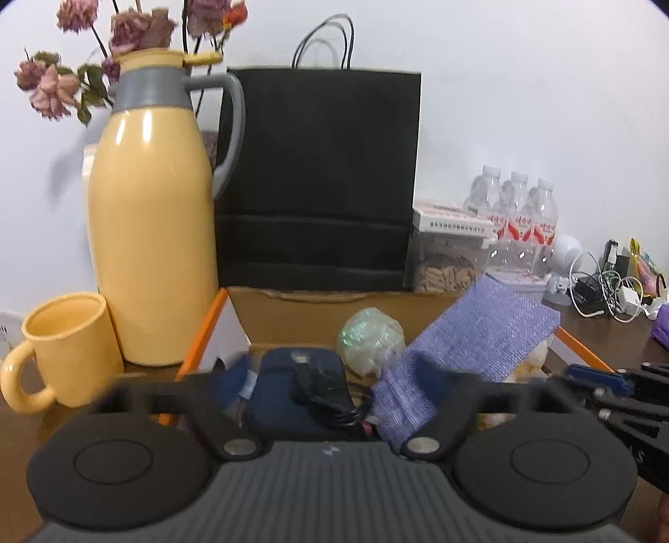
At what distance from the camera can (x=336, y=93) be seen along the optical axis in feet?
1.092

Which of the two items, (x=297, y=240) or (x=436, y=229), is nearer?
(x=436, y=229)

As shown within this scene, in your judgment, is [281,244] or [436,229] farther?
[281,244]

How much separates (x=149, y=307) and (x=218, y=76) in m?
0.225

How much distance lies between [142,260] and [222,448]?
23.6 centimetres

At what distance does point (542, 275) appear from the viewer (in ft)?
1.661

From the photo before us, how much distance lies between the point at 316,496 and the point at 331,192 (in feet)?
1.175

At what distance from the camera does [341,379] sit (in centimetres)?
21.9

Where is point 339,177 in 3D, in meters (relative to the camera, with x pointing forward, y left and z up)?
(0.366, -0.009, 0.124)

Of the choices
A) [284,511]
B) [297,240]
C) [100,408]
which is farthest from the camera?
[297,240]

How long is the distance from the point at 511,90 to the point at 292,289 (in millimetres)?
513

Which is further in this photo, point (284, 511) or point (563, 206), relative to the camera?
point (563, 206)

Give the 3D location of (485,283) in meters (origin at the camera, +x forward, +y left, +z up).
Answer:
(0.227, -0.121, -0.004)

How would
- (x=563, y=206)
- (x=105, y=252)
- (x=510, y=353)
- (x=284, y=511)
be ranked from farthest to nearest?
(x=563, y=206)
(x=105, y=252)
(x=510, y=353)
(x=284, y=511)

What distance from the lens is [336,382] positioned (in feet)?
0.694

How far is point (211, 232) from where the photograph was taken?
0.976 ft

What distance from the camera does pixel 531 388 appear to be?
82mm

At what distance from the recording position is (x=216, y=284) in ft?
1.050

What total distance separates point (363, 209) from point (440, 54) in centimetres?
32.2

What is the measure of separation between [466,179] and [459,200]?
0.039 m

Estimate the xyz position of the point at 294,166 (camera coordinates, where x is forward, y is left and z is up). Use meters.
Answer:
(0.363, 0.046, 0.138)

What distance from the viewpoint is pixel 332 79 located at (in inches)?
12.88

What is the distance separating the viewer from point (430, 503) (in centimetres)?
4.2
